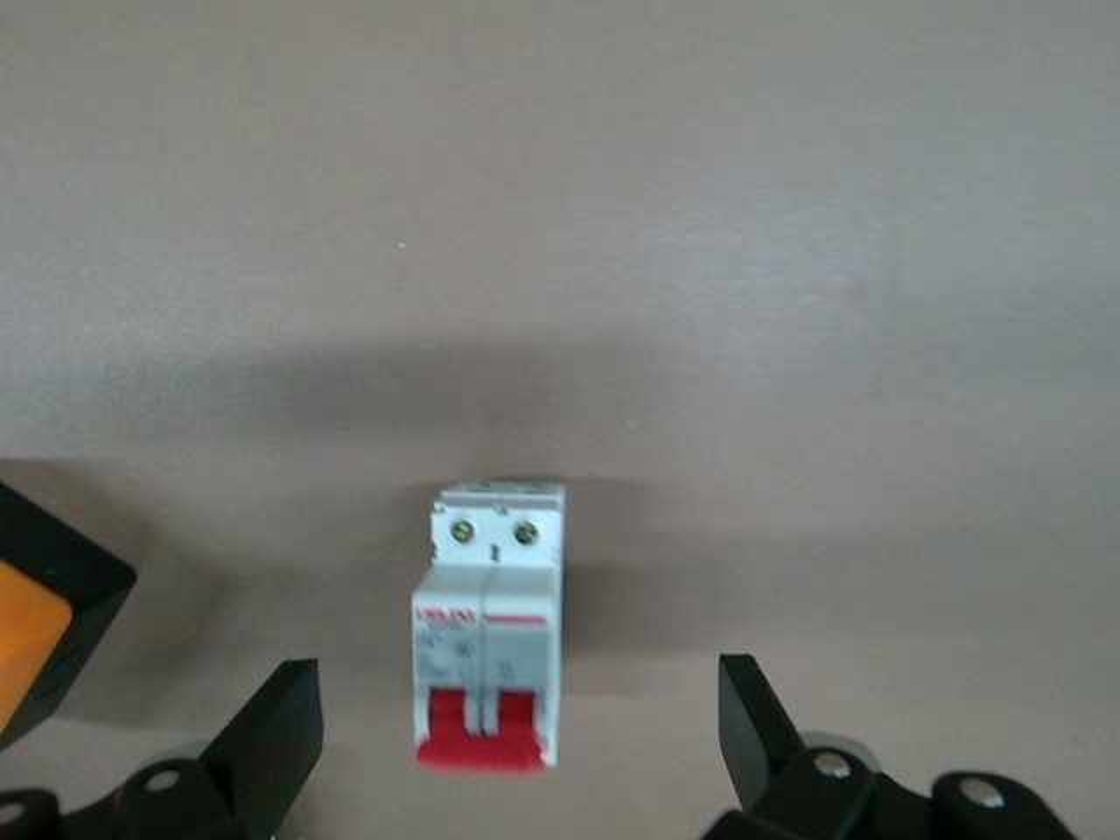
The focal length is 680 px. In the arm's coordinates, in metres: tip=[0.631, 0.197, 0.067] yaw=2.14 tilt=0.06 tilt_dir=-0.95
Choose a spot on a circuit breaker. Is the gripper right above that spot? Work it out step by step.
Circuit breaker: at (489, 627)
Spot straight below the gripper: (524, 649)
Offset right in the picture: about -0.009 m
Offset up in the picture: about 0.006 m
Picture right, in the arm's axes = (cos(yaw), sin(yaw)) = (cos(2.14), sin(2.14)) = (-0.539, 0.842)
Picture up, in the arm's axes = (-sin(yaw), cos(yaw)) = (-0.842, -0.539)
Move = offset right * picture right + offset up * picture up = -0.009 * (-0.539, 0.842) + 0.006 * (-0.842, -0.539) = (0.000, -0.011) m
New position = tip + move = (0.631, 0.197) + (0.000, -0.011) = (0.631, 0.186) m
Distance to move = sqrt(0.000^2 + (-0.011)^2) = 0.011 m
Lined up (within 0.02 m)? 0.011 < 0.02, so yes
